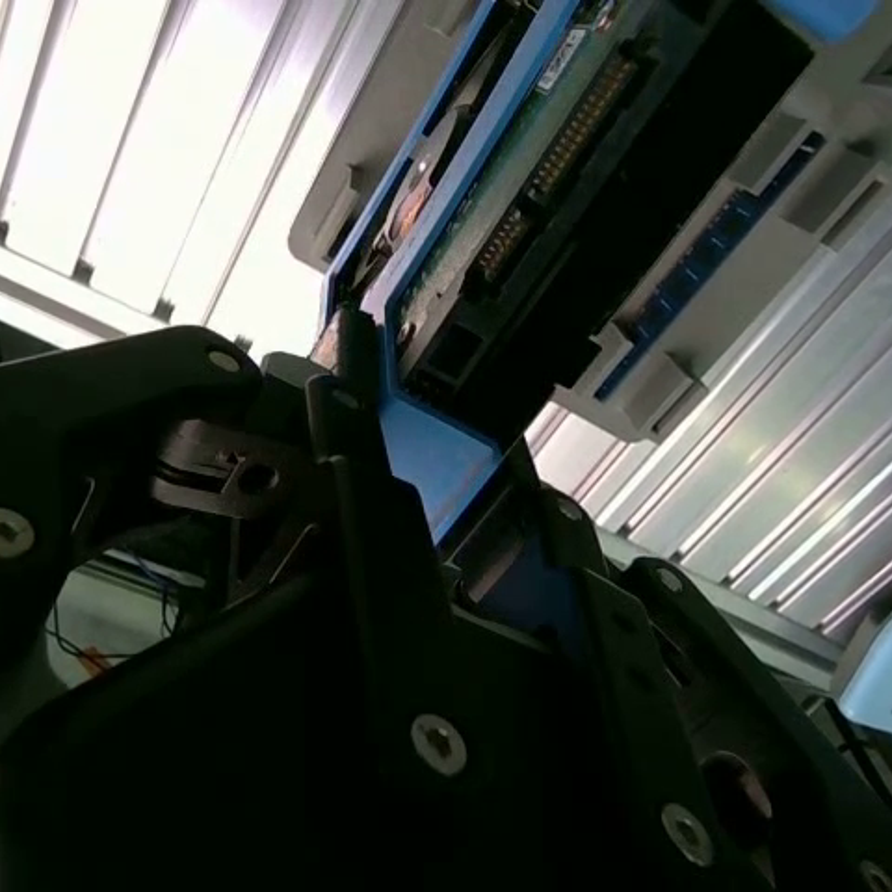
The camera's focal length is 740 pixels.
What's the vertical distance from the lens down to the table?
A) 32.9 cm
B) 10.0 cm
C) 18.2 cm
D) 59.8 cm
A)
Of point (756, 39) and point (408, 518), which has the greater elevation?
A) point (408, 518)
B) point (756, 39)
A)
